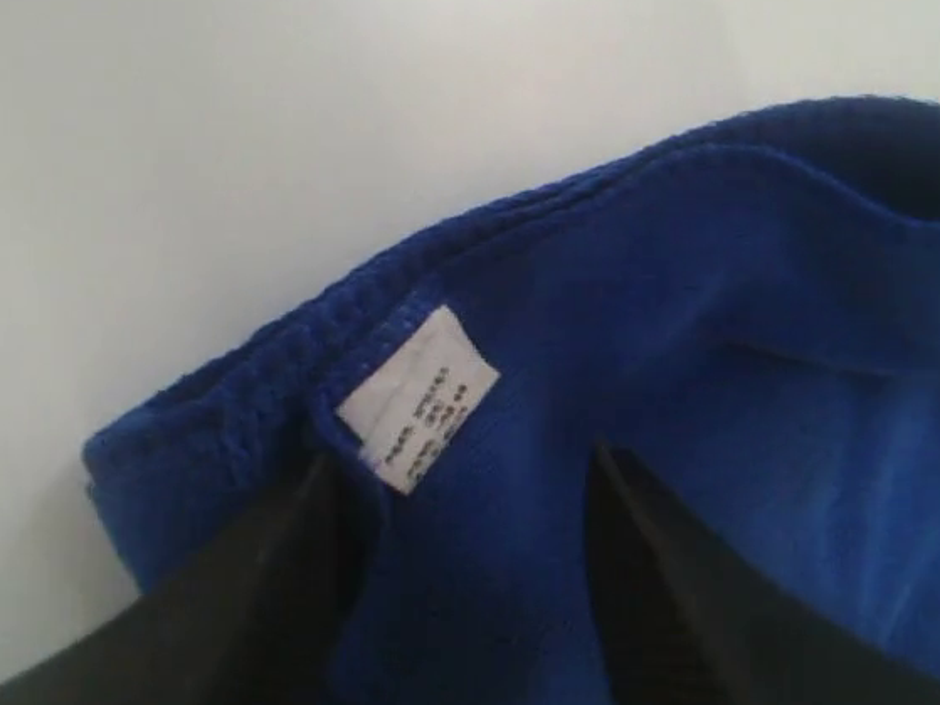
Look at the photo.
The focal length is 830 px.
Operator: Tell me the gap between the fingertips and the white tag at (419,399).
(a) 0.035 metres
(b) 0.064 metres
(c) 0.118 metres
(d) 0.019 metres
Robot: (d)
